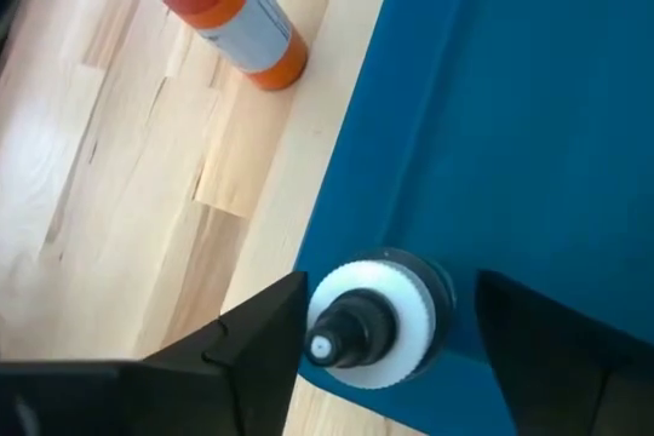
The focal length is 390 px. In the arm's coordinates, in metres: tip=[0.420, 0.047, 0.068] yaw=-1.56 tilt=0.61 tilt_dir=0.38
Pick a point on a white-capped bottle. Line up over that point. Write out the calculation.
White-capped bottle: pixel (368, 320)
Spot straight below the gripper: (395, 290)
Error right in the image ~ 0.001 m
Error up in the image ~ -0.007 m
Image right, in the arm's axes = (cos(yaw), sin(yaw)) = (cos(-1.56), sin(-1.56)) = (0.011, -1.000)
Image up, in the arm's axes = (-sin(yaw), cos(yaw)) = (1.000, 0.011)
Move = error right * image right + error up * image up = 0.001 * (0.011, -1.000) + (-0.007) * (1.000, 0.011) = (-0.007, -0.001) m
Goal = tip + move = (0.420, 0.047) + (-0.007, -0.001) = (0.413, 0.046) m
Distance to move = sqrt((-0.007)**2 + (-0.001)**2) = 0.007 m
Already lined up (within 0.02 m)? 0.007 < 0.02, so yes
